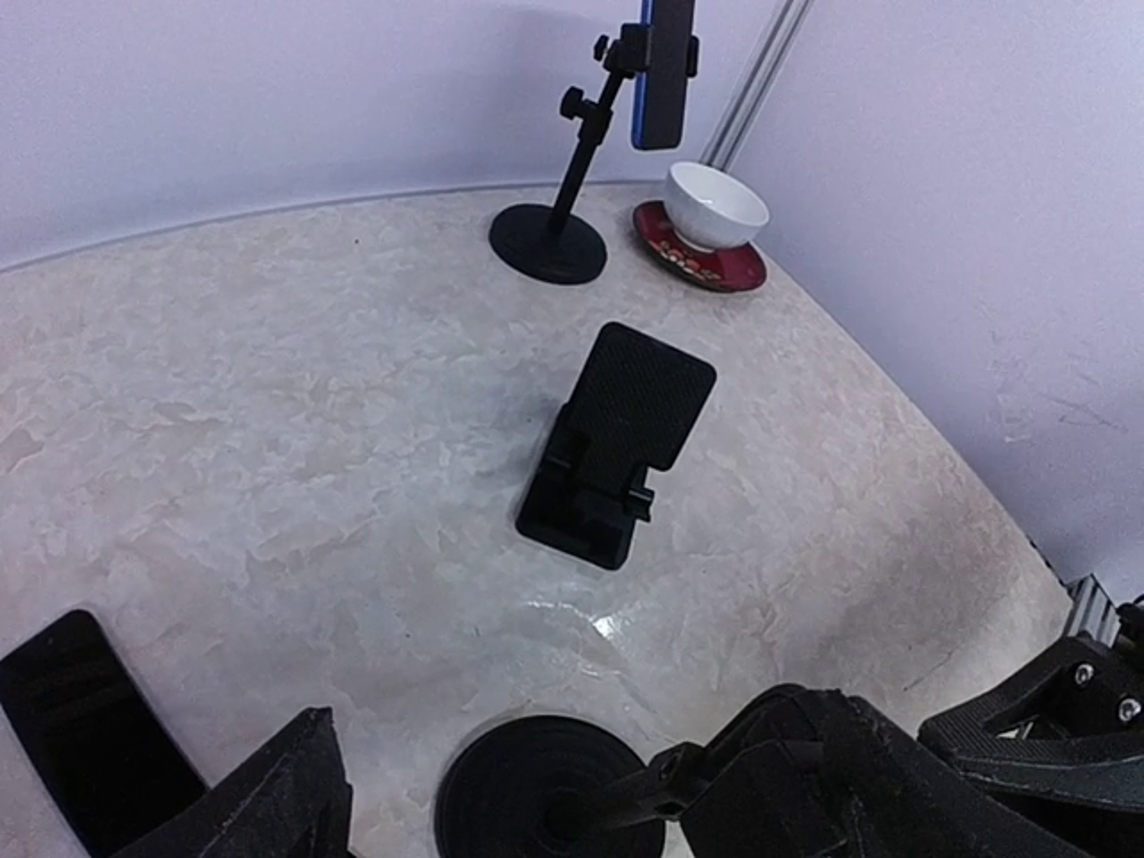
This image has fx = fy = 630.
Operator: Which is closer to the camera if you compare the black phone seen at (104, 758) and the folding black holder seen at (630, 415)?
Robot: The black phone.
